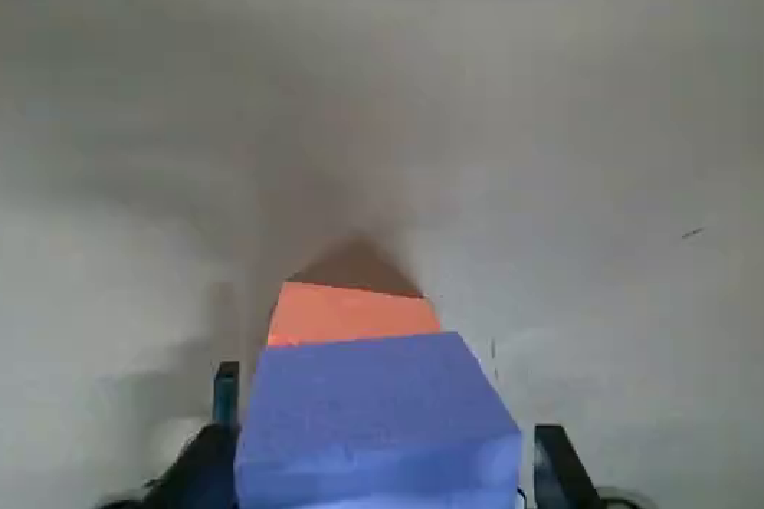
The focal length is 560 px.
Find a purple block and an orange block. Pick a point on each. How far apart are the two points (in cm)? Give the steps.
Purple block: pixel (373, 430), depth ≈ 11.8 cm
Orange block: pixel (350, 314), depth ≈ 20.1 cm
Difference in the image plane ≈ 2.0 cm
Depth difference = 20.1 − 11.8 = 8.3 cm
Straight-line distance = √(difference in the image plane² + depth difference²) = √(2.0² + 8.3²) = 8.5 cm
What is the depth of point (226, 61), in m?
0.203
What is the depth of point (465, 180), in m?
0.227
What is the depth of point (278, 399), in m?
0.132
